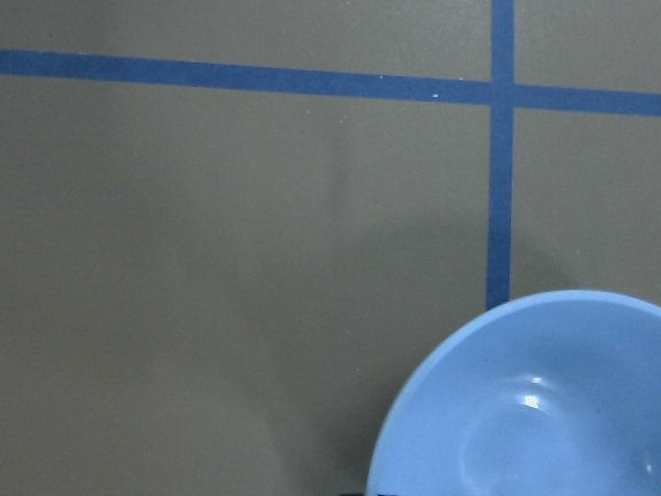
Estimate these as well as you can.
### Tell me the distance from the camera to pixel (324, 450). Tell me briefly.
Around 21.4 centimeters.

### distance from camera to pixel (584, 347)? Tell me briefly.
About 19.2 centimeters.

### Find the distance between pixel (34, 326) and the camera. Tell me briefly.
Roughly 20.5 centimeters.

